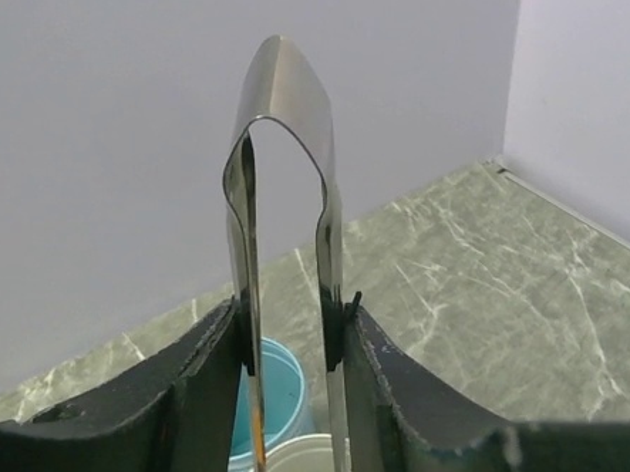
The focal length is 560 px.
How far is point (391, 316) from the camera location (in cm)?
64.1

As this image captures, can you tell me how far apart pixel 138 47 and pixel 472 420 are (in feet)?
1.71

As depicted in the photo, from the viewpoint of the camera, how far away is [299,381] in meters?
0.42

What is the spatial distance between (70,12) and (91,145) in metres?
0.12

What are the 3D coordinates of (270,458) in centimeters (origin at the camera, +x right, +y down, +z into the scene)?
(-2.9, 14.9, 36.8)

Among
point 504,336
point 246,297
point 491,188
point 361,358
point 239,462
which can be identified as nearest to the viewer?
point 361,358

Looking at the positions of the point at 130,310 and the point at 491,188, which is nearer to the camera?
the point at 130,310

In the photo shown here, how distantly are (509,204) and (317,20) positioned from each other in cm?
36.9

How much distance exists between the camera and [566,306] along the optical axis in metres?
0.62

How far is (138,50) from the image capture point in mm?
520

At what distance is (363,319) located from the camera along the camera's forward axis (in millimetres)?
129

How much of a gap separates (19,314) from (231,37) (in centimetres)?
36.8

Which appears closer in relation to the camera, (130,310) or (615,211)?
(130,310)

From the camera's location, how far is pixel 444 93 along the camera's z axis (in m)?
0.75

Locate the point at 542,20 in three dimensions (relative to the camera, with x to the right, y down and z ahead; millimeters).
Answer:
(294, -278, 719)

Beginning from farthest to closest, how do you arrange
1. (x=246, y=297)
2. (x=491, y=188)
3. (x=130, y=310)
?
(x=491, y=188), (x=130, y=310), (x=246, y=297)

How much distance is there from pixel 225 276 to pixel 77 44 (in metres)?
0.33

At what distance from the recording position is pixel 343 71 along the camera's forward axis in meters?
0.65

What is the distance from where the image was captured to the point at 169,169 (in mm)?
601

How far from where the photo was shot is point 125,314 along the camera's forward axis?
65.9 cm

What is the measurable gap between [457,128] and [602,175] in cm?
20.3

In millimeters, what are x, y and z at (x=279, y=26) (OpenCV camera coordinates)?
(-37, -217, 581)

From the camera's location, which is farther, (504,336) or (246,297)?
(504,336)
